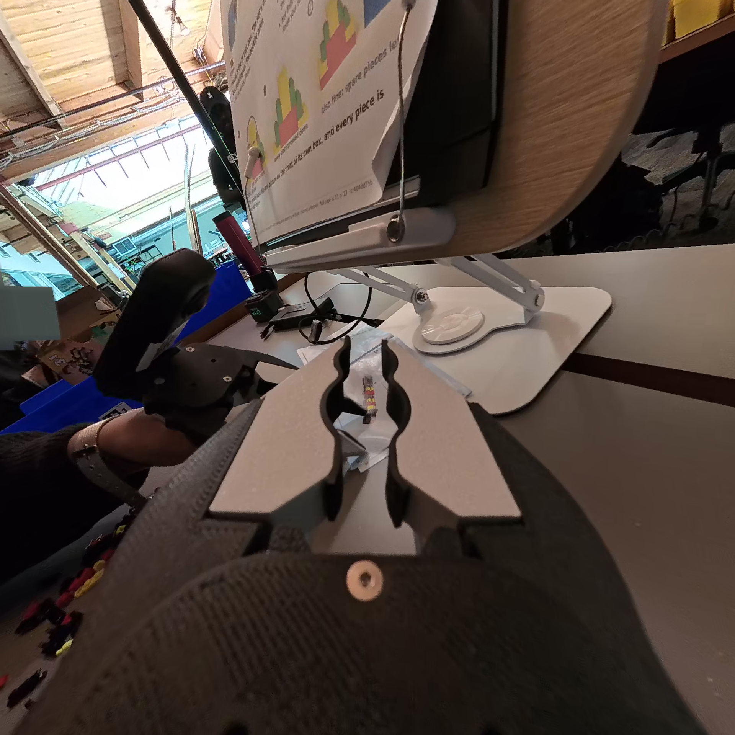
[request] Quick one: depth of the spot at pixel (595,427)? Answer in centimetres. Tell me briefly.
[reply] About 17.6 cm from the camera.
[request] Checking: how far is the spot at pixel (270,61) from the spot at pixel (318,178)? Answer in centimetres. Tell me briefly.
[reply] Straight line: 10.4 cm.
[request] Estimate the camera's range to the spot at pixel (599,47). Answer in centimetres. Tell me briefly.
[reply] Looks like 8.5 cm.
[request] The spot at pixel (270,61): less than 40 cm from camera? Reply YES or NO.
[reply] YES
[request] camera to the spot at pixel (130,40) distance pls
Answer in centimetres. Tell me briefly.
[reply] Approximately 384.4 cm.
[request] For this image, determine the depth of the spot at pixel (373,208). Answer in centimetres. Answer in a sentence.
[reply] It's 16.4 cm away.
